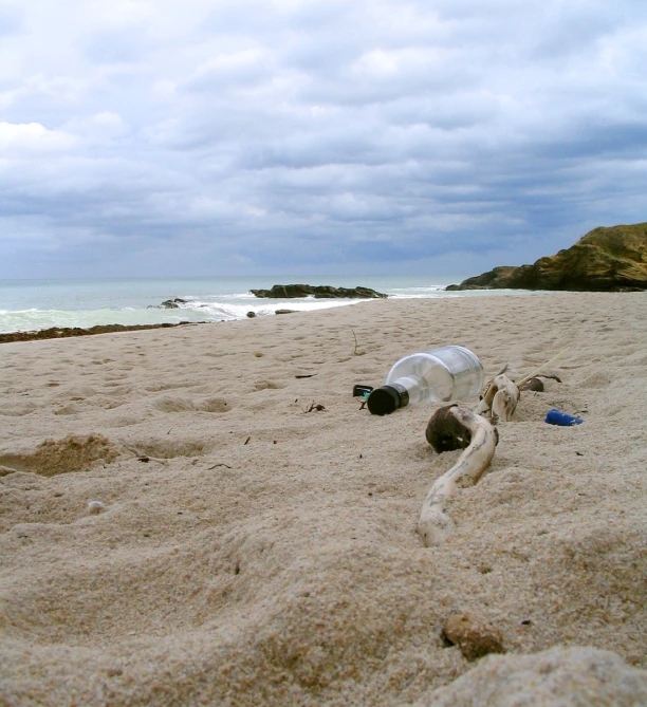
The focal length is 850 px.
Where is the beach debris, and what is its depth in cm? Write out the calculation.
Position in the image: (462, 471)
Edge pixels: (428, 546), (470, 410)
Apparent span = √((470 − 428)² + (546 − 410)²) = 142 px
True span ≈ 16.7 cm
Depth = focal length × true span ÷ apparent span = 850 × 16.7 ÷ 142 = 100.0 cm
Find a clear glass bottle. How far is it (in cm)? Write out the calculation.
Position in the image: (428, 379)
Edge pixels: (368, 398), (480, 364)
Apparent span = √((480 − 368)² + (398 − 364)²) = 117 px
True span ≈ 19.2 cm
Depth = focal length × true span ÷ apparent span = 850 × 19.2 ÷ 117 = 139.5 cm
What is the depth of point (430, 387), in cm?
139.1
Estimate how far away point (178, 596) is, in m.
0.838
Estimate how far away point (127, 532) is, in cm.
94.0
